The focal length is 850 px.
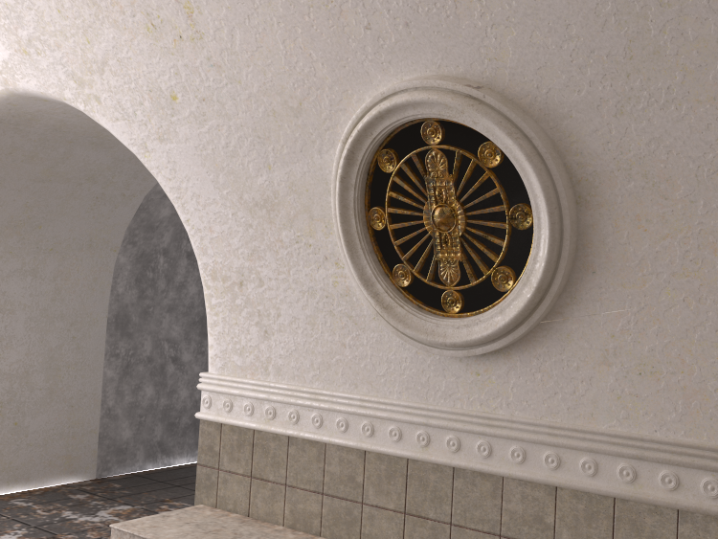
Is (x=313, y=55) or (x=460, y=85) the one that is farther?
(x=313, y=55)

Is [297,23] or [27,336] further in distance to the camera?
[27,336]

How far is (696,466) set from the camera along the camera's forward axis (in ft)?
10.4

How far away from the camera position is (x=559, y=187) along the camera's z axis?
332 centimetres

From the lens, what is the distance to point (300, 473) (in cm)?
437

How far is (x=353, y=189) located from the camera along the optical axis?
3.93 metres

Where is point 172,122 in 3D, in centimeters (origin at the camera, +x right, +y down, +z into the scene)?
(-100, -79, 459)

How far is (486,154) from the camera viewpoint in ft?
11.5

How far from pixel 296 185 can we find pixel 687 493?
2268mm

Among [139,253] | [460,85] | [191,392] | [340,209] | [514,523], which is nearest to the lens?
[460,85]

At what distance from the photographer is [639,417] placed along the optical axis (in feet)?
10.9

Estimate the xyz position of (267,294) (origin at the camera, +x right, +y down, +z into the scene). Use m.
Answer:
(-0.48, 0.13, 4.52)

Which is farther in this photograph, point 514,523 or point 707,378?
point 514,523

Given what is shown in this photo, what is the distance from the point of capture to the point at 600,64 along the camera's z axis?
3.10 metres

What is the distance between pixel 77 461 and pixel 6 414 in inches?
32.1

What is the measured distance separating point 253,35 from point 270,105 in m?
0.34

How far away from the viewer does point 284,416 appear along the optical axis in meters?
4.46

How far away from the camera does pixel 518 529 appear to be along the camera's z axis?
361cm

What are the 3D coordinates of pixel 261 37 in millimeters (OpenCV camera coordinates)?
(-450, -1076, 3944)

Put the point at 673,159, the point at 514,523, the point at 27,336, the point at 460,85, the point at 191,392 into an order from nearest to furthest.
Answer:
the point at 673,159
the point at 460,85
the point at 514,523
the point at 27,336
the point at 191,392

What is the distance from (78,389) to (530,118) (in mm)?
5283

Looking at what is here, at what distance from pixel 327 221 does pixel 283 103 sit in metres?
0.61

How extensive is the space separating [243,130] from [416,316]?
133 cm
